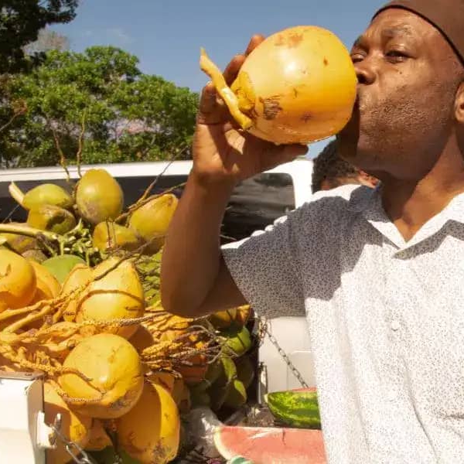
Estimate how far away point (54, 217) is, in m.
3.195
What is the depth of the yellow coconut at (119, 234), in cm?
306.4
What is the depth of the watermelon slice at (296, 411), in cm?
326.8
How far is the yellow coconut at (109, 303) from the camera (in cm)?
232.8
